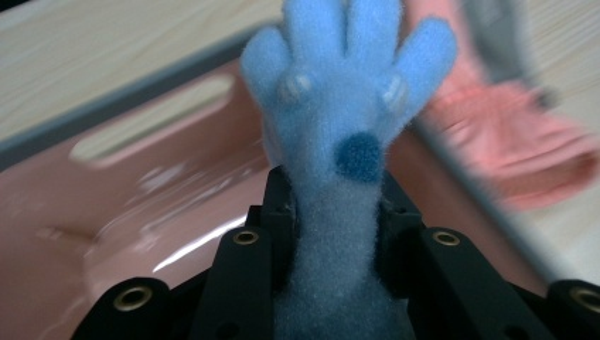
Operator: How much greater is the camera distance to the spot at pixel column 583, row 160 than to the spot at pixel column 333, row 148?
Robot: 9.0 cm
Operator: How far is the spot at pixel column 139, row 227 from me, looking through this camera?
Robot: 19.8 cm
Operator: Calculate the distance from the spot at pixel column 139, row 227 to the spot at pixel column 583, row 160.
Robot: 27.0 cm
